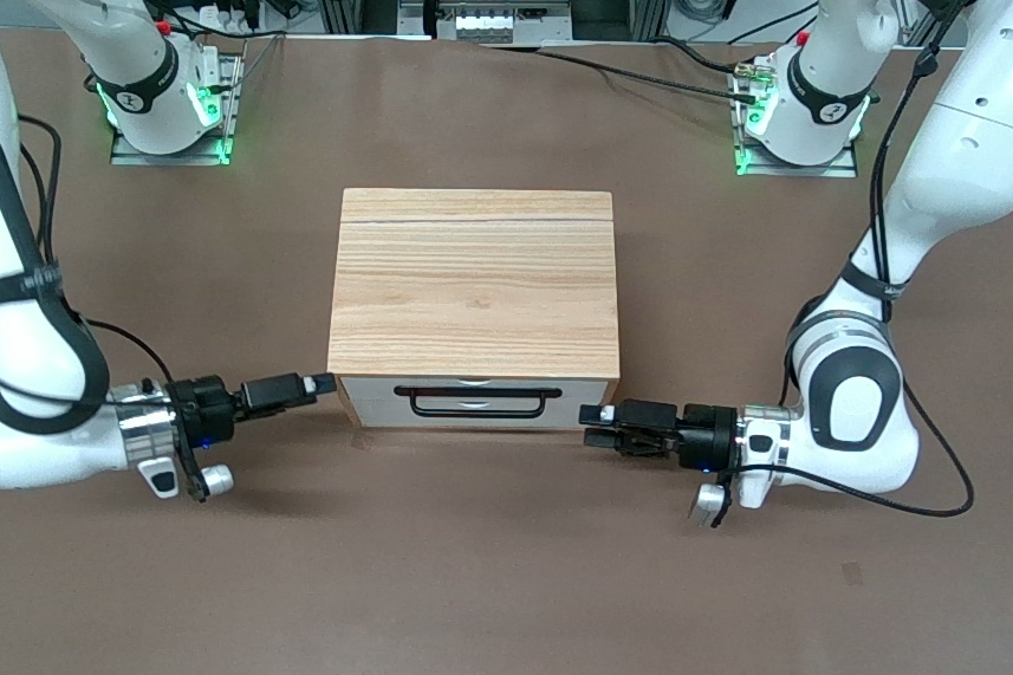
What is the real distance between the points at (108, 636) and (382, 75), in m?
0.98
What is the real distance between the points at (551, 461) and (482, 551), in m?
0.16
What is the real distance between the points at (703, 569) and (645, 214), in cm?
56.6
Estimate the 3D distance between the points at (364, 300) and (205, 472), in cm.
28.9
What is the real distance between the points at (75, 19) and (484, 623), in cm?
97.2
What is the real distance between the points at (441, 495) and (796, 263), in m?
0.66
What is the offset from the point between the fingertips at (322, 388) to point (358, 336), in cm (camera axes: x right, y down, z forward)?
3.9, -6.4, 2.3
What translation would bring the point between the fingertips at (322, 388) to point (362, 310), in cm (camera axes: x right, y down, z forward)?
4.2, -9.7, 3.4
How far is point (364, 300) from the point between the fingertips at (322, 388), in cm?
12.3
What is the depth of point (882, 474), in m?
0.80
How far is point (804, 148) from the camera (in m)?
1.23
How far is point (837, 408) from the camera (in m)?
0.76
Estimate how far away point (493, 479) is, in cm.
109.3
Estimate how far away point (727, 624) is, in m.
1.02
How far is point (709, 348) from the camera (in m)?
1.15
